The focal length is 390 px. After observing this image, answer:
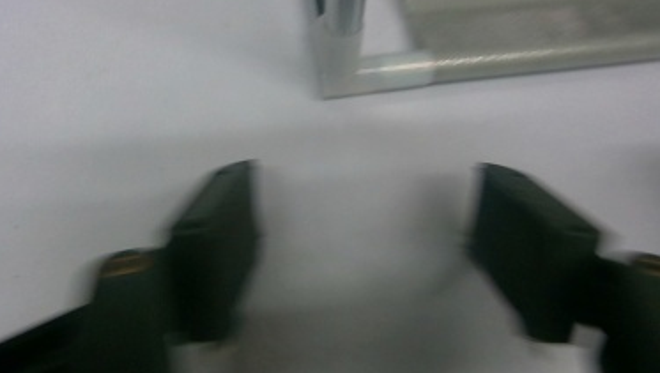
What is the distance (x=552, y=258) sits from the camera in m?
0.063

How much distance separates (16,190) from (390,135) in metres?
0.111

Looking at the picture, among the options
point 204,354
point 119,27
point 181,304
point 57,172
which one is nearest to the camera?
point 181,304

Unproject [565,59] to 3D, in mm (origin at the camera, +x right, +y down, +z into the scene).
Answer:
(78, -42, 125)

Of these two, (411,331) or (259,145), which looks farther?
(259,145)

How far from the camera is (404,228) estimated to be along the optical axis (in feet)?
0.348

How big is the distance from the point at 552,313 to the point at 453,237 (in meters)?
0.041

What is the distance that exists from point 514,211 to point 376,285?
0.042 metres

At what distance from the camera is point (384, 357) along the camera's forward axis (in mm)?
94

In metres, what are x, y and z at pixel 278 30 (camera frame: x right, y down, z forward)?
(-0.018, -0.055, 0.134)

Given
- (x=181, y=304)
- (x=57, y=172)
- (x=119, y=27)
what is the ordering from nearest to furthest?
(x=181, y=304) < (x=57, y=172) < (x=119, y=27)

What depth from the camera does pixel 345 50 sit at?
11.2cm

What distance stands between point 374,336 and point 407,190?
0.041 meters

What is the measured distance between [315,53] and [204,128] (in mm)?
45

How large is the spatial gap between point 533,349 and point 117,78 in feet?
0.480

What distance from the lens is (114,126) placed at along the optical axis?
0.392 feet

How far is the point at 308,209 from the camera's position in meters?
0.109

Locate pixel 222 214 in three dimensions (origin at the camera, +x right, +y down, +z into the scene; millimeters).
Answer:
(-20, 5, 73)

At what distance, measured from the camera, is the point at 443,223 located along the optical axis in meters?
0.107

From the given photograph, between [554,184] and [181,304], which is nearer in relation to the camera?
[181,304]

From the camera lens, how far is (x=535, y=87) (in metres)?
0.125

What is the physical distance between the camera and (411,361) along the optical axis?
0.093 m

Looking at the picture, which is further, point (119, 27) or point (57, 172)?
point (119, 27)
